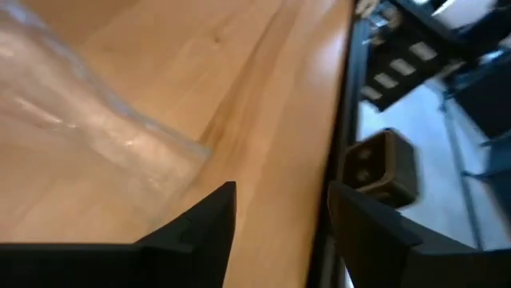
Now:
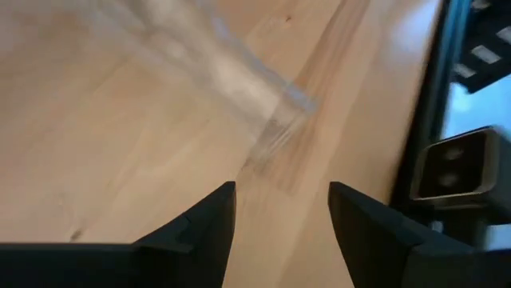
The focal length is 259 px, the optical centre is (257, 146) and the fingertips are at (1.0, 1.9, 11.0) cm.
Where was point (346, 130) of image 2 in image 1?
[276, 141]
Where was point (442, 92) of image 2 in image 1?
[354, 107]
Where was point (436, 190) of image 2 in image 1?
[355, 184]
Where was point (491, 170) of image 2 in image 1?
[390, 162]
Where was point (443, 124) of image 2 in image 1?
[356, 134]
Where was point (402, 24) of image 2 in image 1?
[318, 51]
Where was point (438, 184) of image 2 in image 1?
[357, 179]
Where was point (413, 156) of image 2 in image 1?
[336, 161]
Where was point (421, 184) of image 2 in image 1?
[343, 182]
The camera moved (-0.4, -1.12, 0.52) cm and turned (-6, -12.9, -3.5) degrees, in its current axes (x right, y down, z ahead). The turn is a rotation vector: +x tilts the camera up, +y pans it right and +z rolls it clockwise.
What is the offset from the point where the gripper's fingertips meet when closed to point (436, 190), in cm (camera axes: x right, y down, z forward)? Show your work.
Match in image 1: (355, 184)
Lens distortion: small
With the camera's turn undone = (355, 184) rotated by (6, 12.9, 3.5) degrees = (425, 168)
Disparity in y = 168 - 190 = -22 px
Pixels from centre = 168 - 146 = 22 px
Depth = (focal length * move down - pixels from centre * move ahead) / disparity = (259 * (-1.12) - 22 * 0.52) / (-22) = (-290.08 - 11.44) / (-22) = -301.52 / (-22) = 13.7 cm
Right of the camera ≈ 9.6 cm
Down from the camera ≈ 2.4 cm
Offset = (right, down, depth) - fingertips = (9.6, 2.4, 13.7) - (1.0, 1.9, 11.0) = (8.6, 0.5, 2.7) cm
Would closing now pinch that exact spot? no
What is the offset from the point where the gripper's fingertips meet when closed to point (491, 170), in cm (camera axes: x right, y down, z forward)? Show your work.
Match in image 1: (390, 162)
Lens distortion: small
With the camera's turn undone = (390, 162) rotated by (6, 12.9, 3.5) degrees = (474, 146)
Disparity in y = 146 - 170 = -24 px
Pixels from centre = 146 - 146 = 0 px
Depth = (focal length * move down - pixels from centre * move ahead) / disparity = (259 * (-1.12) - 0 * 0.52) / (-24) = (-290.08 - 0) / (-24) = -290.08 / (-24) = 12.1 cm
Right of the camera ≈ 11.1 cm
Down from the camera ≈ 1.1 cm
Offset = (right, down, depth) - fingertips = (11.1, 1.1, 12.1) - (1.0, 1.9, 11.0) = (10.1, -0.8, 1.1) cm
Would closing now pinch that exact spot? no
